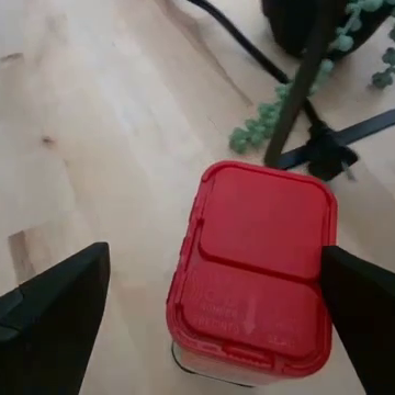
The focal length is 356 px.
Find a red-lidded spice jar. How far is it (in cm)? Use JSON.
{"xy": [253, 263], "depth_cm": 10.2}
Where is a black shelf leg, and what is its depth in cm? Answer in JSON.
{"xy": [302, 100], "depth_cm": 17.1}
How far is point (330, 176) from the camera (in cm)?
21.1
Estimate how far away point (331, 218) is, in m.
0.11
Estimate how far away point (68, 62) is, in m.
0.26
